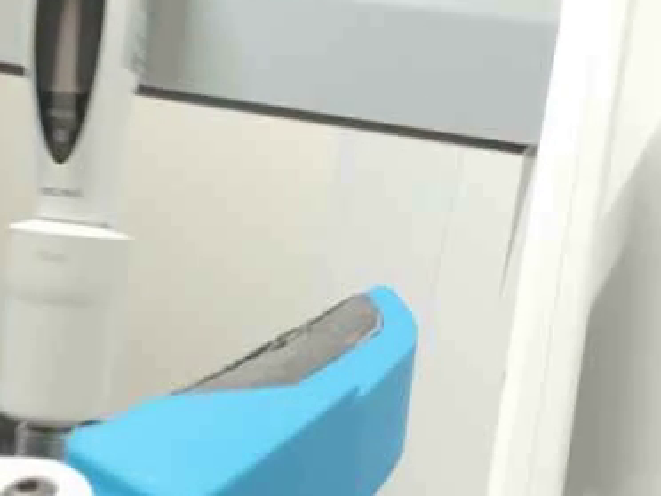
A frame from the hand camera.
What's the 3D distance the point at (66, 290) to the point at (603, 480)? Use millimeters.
197 millimeters
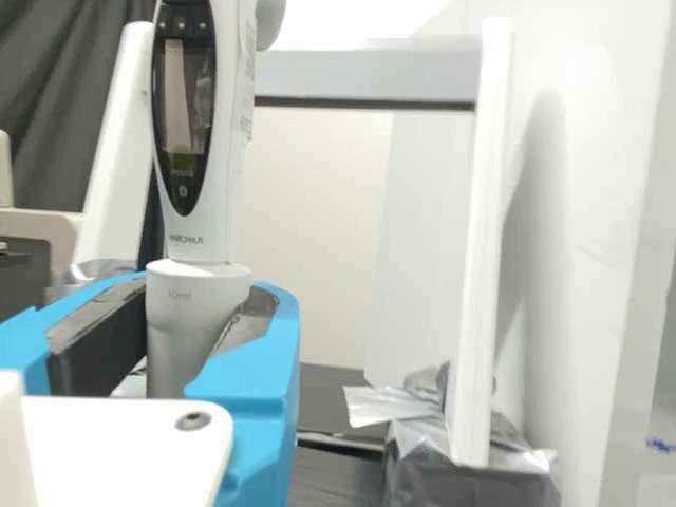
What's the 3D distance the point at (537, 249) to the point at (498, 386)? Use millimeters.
114 millimeters
